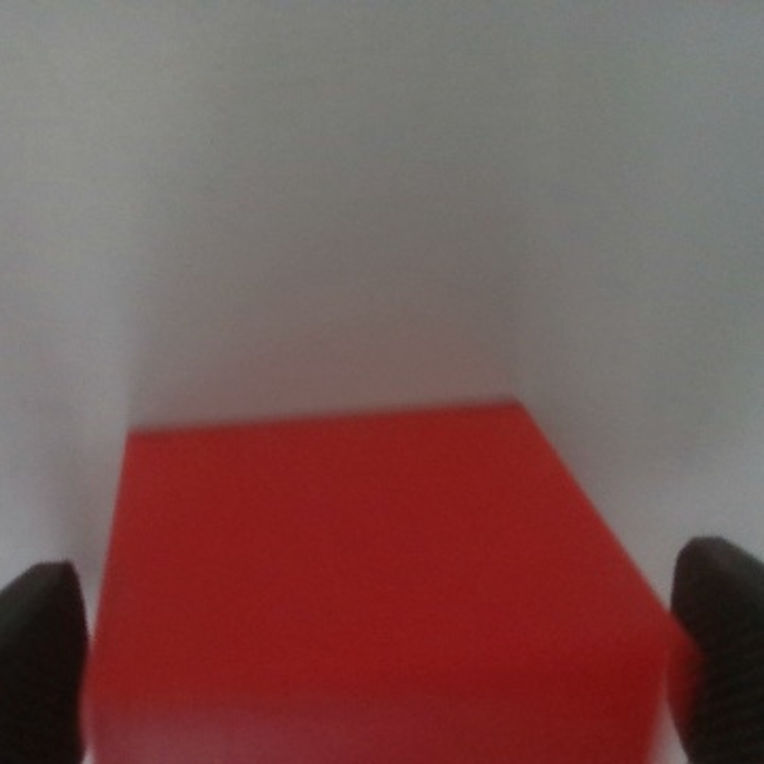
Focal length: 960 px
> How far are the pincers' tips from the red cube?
0.8 in
